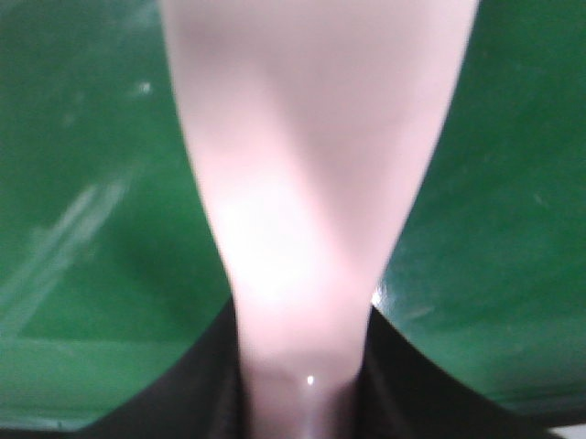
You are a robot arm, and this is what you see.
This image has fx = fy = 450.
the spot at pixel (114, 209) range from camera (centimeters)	14.8
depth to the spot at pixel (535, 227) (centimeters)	14.1
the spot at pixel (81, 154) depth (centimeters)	13.3
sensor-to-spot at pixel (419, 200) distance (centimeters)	14.4
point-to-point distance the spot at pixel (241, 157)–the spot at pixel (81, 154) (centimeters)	6.5
